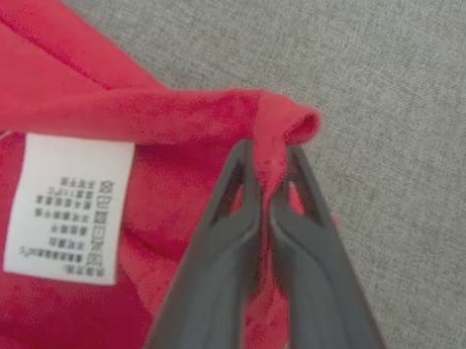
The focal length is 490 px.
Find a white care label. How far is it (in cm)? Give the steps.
Position in the image: (73, 178)
Edge pixels: (57, 279), (78, 139)
Span in pixels = √((78 − 57)² + (279 − 139)²) = 142 px
Actual span ≈ 3.7 cm
Distance = focal length × actual span / span in pixels = 490 × 3.7 / 142 = 12.8 cm
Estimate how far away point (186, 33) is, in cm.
14.9
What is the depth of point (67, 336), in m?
0.125
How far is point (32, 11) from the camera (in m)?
0.137
